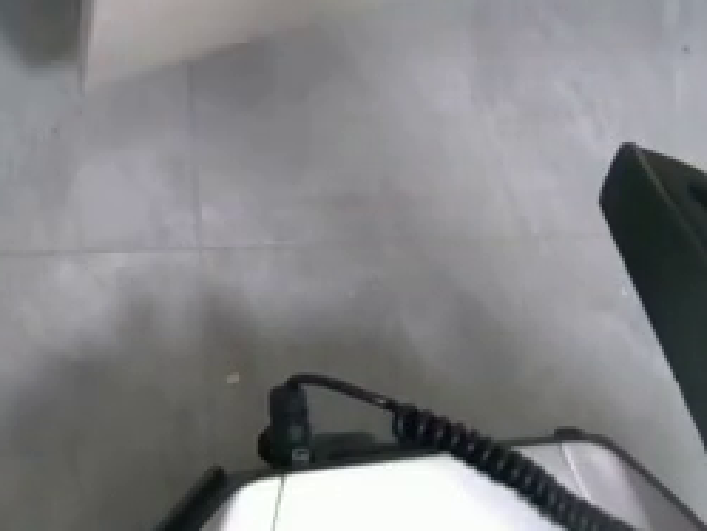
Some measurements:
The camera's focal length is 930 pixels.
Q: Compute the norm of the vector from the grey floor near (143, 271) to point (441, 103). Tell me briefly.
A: ~314 millimetres
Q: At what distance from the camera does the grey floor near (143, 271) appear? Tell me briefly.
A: Roughly 753 millimetres from the viewpoint.
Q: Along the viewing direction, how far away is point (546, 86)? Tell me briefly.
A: 899 millimetres from the camera.
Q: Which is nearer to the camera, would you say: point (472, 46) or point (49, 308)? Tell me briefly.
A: Point (49, 308) is nearer.
